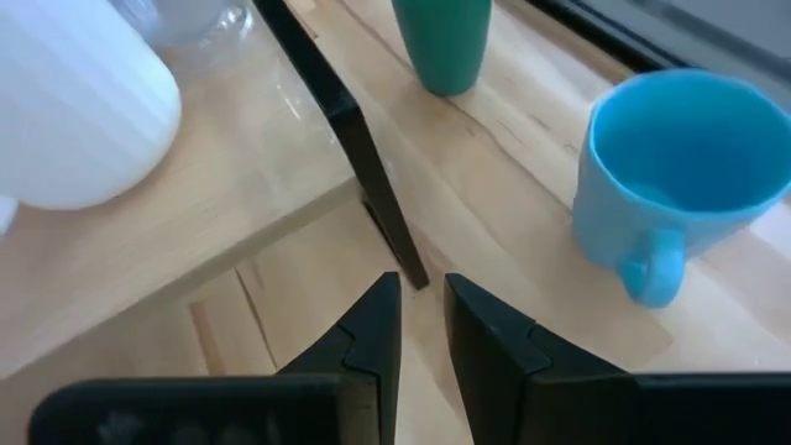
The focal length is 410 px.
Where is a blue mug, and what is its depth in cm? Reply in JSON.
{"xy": [685, 161], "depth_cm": 23.7}
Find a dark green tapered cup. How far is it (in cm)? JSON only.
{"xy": [443, 25], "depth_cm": 28.5}
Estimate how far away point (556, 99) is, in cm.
33.4
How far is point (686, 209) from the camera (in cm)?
25.2
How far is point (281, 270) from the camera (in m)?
0.310
